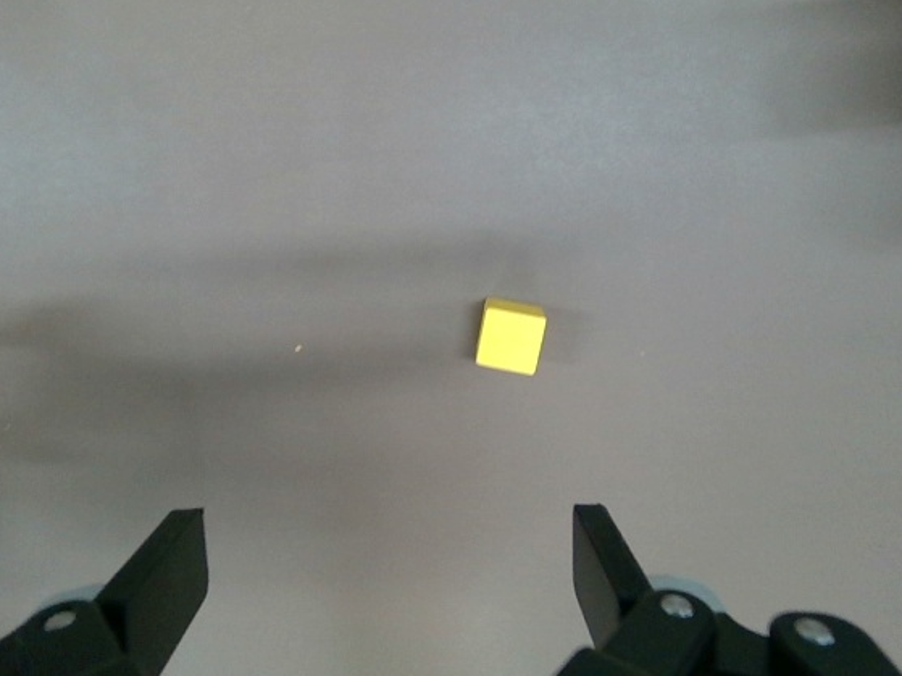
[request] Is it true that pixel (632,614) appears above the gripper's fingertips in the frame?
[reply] no
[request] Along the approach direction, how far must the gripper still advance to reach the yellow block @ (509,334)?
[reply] 35.4 centimetres
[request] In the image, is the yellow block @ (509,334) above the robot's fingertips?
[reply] yes
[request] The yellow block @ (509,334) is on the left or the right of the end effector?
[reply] right
